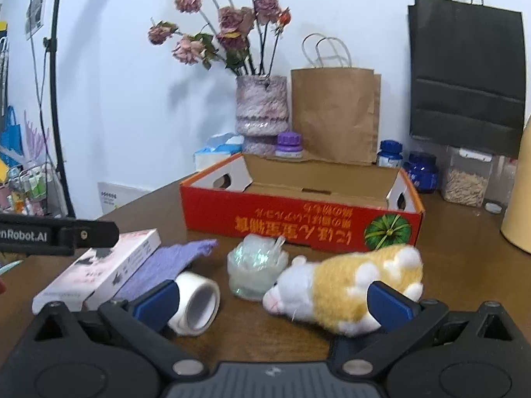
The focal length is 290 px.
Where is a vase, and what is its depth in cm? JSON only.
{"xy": [261, 95], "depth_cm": 61.1}
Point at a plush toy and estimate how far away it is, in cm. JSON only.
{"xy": [326, 293], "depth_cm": 19.1}
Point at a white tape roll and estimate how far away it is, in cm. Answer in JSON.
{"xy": [199, 303], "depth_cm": 23.3}
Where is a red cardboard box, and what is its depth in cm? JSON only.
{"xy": [324, 205], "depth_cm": 33.7}
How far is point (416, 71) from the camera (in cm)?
47.1
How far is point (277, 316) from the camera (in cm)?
25.5
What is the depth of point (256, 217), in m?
0.372
